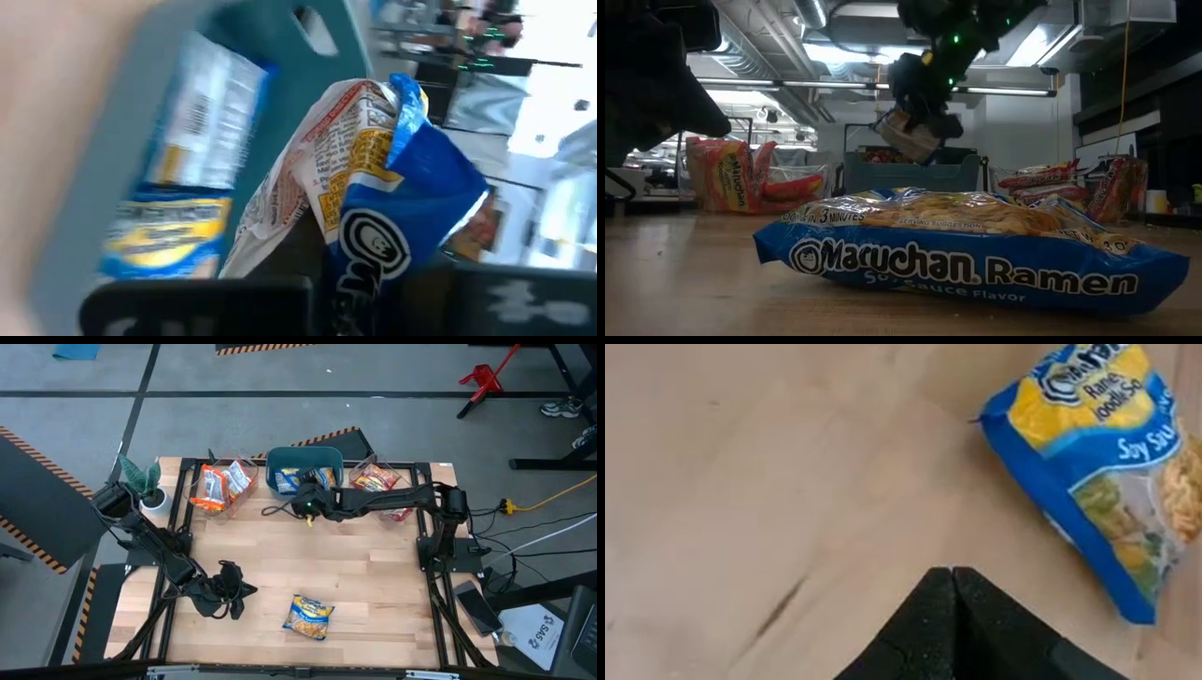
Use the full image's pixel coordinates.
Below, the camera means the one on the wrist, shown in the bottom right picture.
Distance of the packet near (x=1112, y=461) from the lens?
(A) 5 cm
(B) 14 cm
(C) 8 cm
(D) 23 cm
D
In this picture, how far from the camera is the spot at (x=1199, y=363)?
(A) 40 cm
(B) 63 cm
A
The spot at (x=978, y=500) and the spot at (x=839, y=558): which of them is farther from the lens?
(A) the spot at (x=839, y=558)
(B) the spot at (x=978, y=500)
B
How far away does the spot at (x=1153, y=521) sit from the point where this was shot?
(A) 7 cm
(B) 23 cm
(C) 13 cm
B
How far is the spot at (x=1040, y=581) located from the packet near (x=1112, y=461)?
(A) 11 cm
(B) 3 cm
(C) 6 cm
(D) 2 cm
C
